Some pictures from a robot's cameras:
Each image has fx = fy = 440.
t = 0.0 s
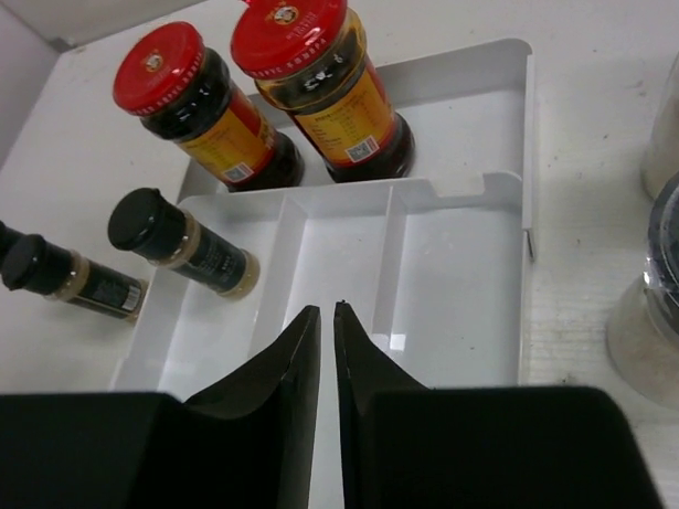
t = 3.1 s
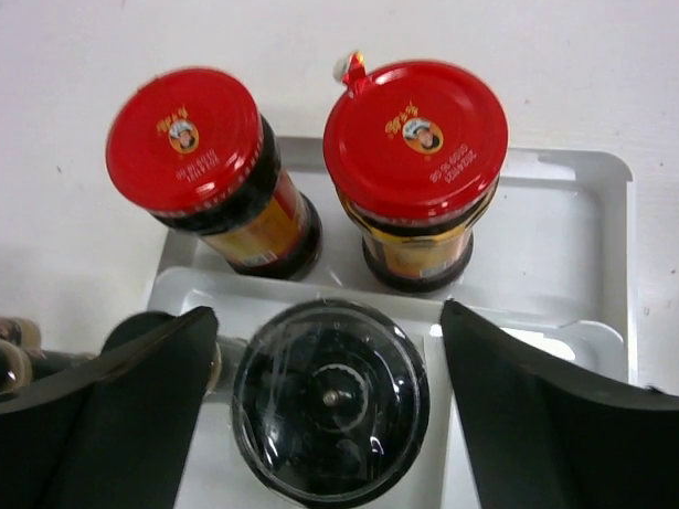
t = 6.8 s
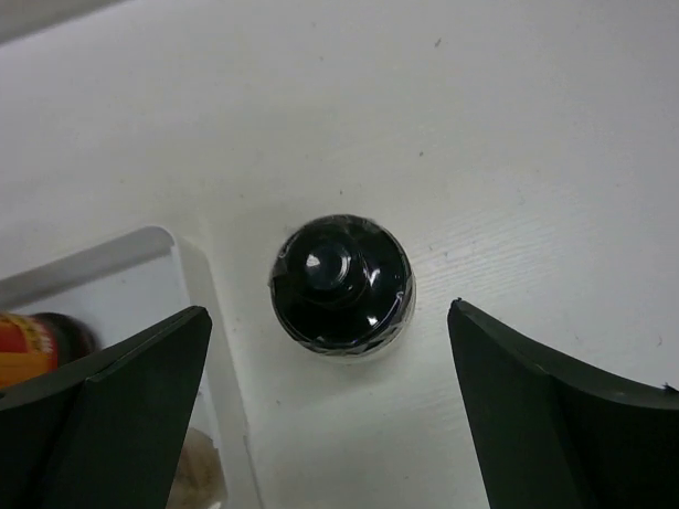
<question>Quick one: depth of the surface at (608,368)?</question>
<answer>around 25.3 cm</answer>
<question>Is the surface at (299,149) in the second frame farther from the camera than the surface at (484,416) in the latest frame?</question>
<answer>yes</answer>
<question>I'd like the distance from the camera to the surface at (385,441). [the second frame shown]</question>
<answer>around 12.5 cm</answer>
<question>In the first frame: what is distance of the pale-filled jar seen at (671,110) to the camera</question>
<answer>around 18.7 cm</answer>
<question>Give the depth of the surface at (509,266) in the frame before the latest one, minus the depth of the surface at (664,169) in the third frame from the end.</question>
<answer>5.4 cm</answer>
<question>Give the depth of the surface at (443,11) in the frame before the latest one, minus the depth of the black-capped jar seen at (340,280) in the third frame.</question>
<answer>19.9 cm</answer>
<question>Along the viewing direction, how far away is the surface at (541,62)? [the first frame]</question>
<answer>around 30.4 cm</answer>
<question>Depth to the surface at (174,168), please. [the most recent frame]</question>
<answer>around 31.6 cm</answer>
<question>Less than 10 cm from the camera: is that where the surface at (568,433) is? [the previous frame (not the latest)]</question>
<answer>yes</answer>
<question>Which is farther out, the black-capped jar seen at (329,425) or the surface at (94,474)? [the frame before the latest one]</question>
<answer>the black-capped jar seen at (329,425)</answer>
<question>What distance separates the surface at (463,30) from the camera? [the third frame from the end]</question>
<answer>around 34.7 cm</answer>
